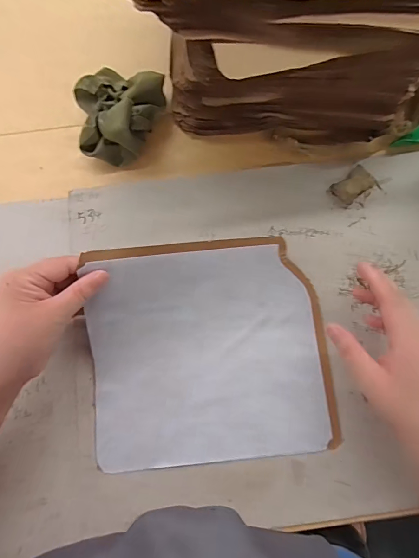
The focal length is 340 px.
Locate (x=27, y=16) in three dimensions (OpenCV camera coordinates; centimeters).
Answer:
(-27.6, -39.9, 52.4)

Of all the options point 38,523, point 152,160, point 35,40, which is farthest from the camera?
point 35,40

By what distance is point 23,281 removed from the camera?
0.28 m

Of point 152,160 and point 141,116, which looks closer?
point 141,116

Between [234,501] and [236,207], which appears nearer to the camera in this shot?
[234,501]

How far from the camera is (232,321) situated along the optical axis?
1.120 feet

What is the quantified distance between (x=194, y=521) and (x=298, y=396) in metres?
0.15

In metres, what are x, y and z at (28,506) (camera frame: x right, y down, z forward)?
(-0.171, 0.215, 0.320)

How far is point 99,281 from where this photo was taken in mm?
307

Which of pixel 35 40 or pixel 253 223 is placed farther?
pixel 35 40

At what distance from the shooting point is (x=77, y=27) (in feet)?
1.88

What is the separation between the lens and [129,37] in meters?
0.61

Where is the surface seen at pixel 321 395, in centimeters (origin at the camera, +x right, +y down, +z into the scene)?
(11.2, 11.7, 33.7)

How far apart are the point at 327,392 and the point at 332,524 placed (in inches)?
4.71

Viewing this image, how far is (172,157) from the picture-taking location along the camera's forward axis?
0.40 meters

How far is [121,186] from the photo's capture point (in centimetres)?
39.5

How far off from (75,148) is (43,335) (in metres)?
0.23

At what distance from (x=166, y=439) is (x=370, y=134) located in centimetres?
40.2

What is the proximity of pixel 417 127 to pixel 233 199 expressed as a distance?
0.762 ft

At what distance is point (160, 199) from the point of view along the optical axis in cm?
39.5

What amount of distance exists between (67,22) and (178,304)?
538 millimetres

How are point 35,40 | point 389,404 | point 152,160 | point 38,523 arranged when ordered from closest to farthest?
point 389,404
point 38,523
point 152,160
point 35,40

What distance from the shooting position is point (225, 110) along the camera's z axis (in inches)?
14.89
